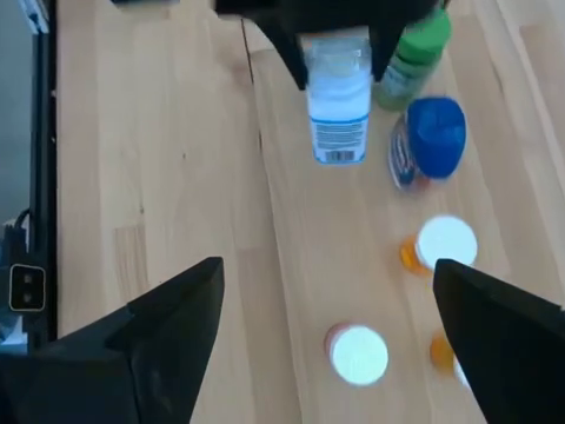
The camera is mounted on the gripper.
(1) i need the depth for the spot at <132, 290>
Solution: 40.2 centimetres
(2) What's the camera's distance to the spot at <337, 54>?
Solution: 20.6 centimetres
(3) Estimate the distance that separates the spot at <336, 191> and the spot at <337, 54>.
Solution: 18.3 centimetres
